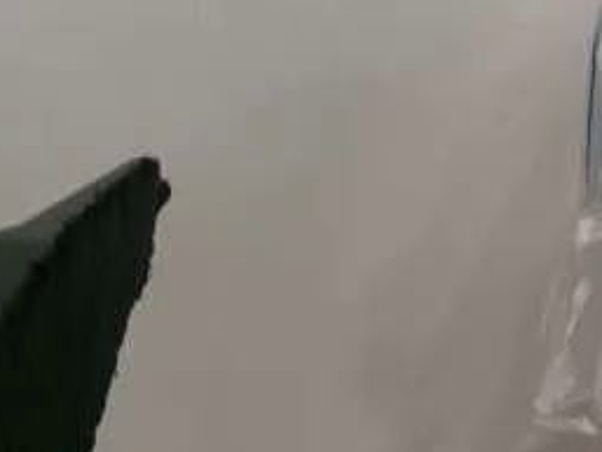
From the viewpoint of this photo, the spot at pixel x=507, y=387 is 35.7 cm away.
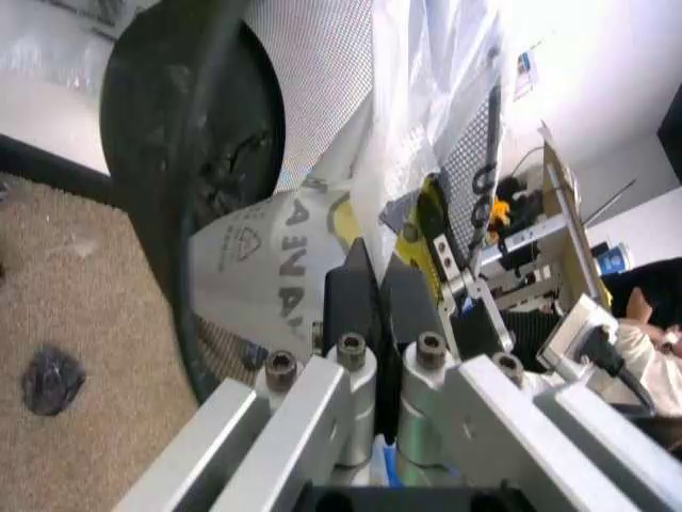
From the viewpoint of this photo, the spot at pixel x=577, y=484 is 5.4 cm away.
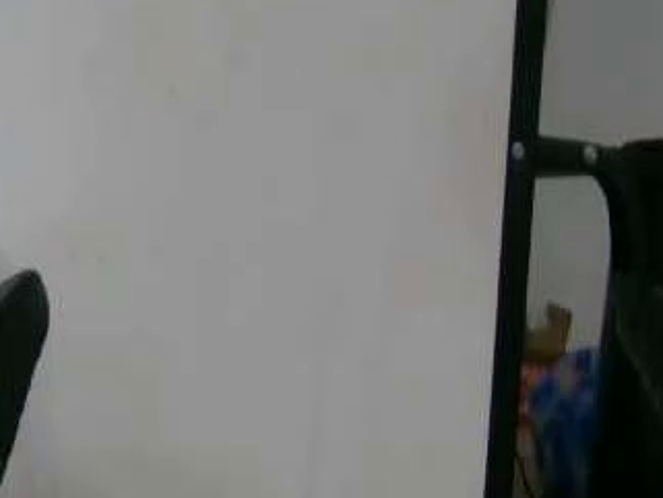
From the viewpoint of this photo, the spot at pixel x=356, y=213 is 44.8 cm away.
